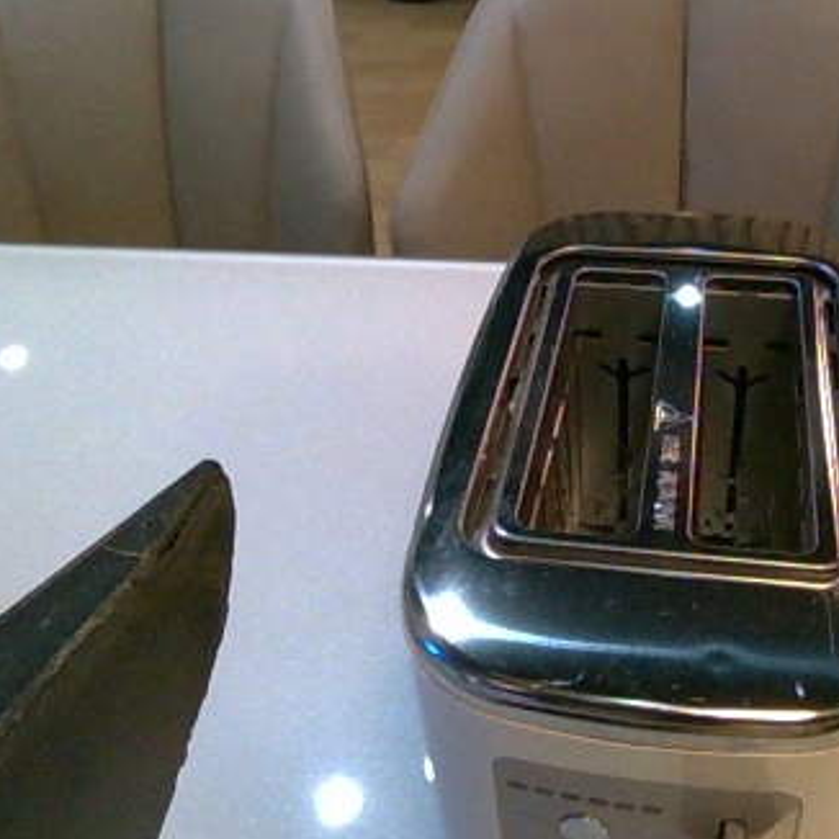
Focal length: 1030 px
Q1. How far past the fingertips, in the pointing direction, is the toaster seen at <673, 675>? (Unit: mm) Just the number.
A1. 102

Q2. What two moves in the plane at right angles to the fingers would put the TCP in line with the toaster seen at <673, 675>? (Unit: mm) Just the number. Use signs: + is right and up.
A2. (19, -153)

